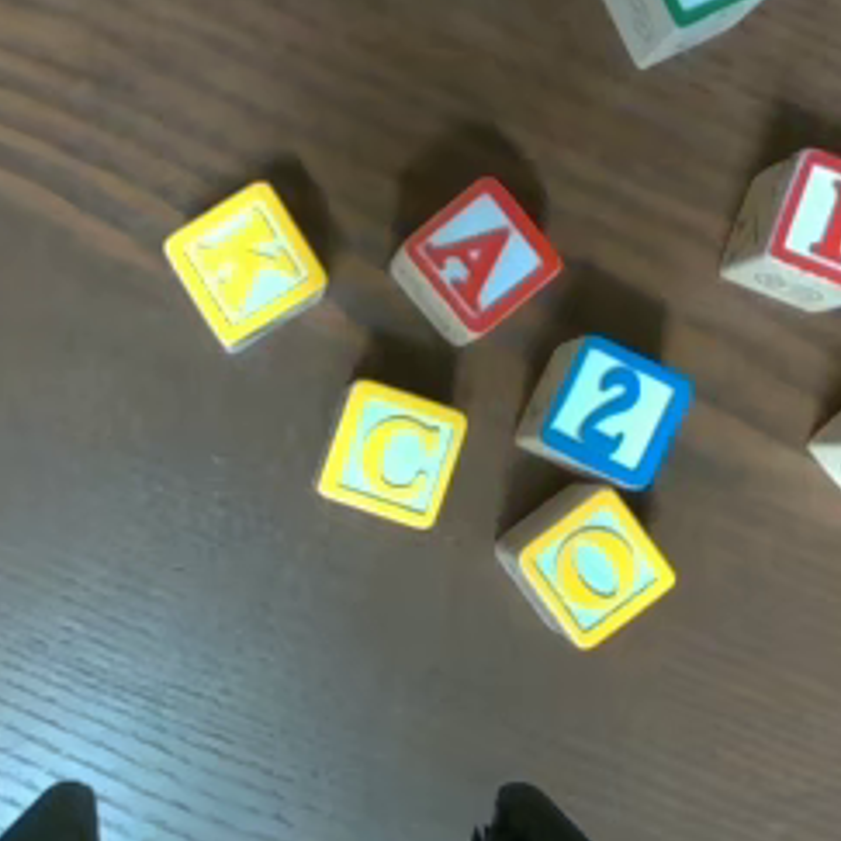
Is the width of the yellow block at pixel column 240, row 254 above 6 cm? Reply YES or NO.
NO.

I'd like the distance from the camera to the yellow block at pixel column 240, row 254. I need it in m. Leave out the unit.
0.272

